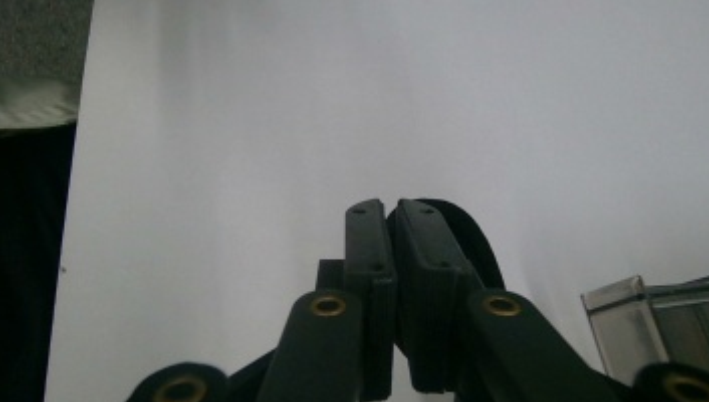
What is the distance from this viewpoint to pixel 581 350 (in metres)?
0.22

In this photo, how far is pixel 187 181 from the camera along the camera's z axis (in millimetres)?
215

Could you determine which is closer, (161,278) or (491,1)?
(161,278)

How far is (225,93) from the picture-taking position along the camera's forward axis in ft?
0.79

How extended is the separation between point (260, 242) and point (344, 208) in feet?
0.15

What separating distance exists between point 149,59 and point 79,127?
5.4 cm

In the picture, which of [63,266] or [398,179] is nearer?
[63,266]

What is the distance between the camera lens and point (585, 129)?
0.28 metres

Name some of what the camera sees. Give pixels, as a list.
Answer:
- box [689, 314]

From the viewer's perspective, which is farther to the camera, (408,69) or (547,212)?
(408,69)

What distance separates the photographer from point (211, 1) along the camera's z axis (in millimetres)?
265

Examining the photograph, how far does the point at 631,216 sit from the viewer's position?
0.26 metres

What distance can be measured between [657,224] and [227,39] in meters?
0.28

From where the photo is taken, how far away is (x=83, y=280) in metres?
0.19

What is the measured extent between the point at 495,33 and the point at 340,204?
0.18m

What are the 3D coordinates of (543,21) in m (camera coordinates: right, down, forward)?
(0.139, -0.132, 0.321)

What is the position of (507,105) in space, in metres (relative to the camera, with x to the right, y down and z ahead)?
(0.098, -0.061, 0.280)

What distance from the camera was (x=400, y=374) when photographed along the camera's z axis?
198 mm
